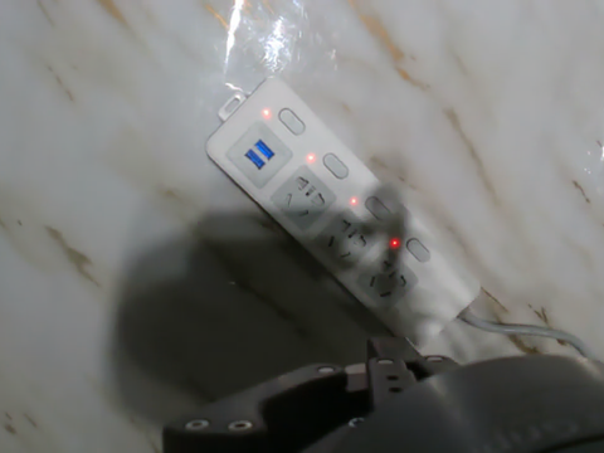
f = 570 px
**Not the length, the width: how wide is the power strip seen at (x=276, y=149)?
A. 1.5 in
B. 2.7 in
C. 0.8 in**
B

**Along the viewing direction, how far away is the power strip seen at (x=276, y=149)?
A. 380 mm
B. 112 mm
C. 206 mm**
A

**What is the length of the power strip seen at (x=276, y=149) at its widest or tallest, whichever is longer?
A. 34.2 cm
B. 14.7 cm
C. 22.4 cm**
C

